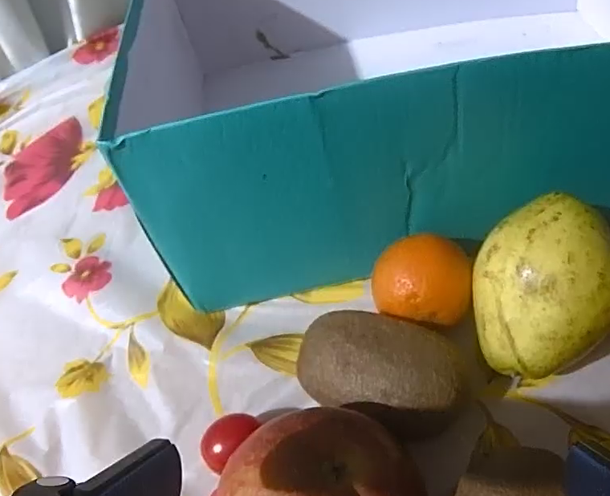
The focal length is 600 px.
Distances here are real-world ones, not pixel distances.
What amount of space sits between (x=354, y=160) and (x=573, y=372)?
12.3 centimetres

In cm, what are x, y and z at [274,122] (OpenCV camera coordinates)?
(-1.1, -4.2, 20.0)

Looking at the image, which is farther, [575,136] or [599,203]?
[599,203]

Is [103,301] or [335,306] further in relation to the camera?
[103,301]

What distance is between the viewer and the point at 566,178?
23.7cm

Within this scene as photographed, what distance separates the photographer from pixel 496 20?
39.4 cm

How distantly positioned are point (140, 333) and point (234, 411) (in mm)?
66

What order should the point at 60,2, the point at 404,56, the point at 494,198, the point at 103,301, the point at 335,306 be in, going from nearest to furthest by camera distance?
the point at 494,198 → the point at 335,306 → the point at 103,301 → the point at 404,56 → the point at 60,2

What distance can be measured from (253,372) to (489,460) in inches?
4.36

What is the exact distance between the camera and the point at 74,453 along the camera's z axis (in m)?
0.247

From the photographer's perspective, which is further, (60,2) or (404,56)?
(60,2)

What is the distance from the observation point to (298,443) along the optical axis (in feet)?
0.591

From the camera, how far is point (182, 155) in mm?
208

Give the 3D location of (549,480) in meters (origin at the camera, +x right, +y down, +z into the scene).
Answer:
(0.077, 0.074, 0.171)

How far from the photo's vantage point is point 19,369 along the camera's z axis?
284 mm

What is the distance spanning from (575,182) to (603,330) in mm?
71

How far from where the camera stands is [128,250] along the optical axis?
31.9cm

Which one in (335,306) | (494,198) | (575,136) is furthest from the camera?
(335,306)

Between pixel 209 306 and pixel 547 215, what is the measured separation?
15.6cm

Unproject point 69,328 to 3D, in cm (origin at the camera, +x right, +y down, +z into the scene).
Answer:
(-12.3, 3.9, 29.3)

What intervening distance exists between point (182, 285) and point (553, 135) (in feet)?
0.555

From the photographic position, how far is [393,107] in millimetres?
200

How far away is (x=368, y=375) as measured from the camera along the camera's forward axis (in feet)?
0.691
